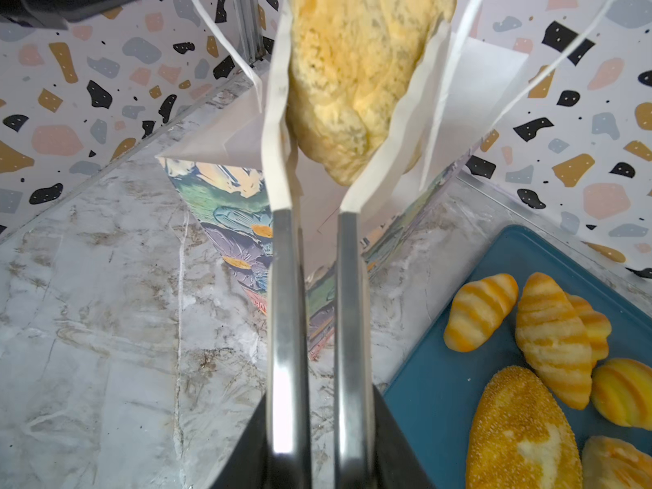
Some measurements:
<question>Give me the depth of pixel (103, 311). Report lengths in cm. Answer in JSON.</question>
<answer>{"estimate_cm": 35.4}</answer>
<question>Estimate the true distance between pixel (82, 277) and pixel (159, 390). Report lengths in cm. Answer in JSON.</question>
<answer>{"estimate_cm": 18.7}</answer>
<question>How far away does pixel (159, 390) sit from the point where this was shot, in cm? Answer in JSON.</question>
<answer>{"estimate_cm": 32.2}</answer>
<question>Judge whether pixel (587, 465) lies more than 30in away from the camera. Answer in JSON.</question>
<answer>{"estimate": false}</answer>
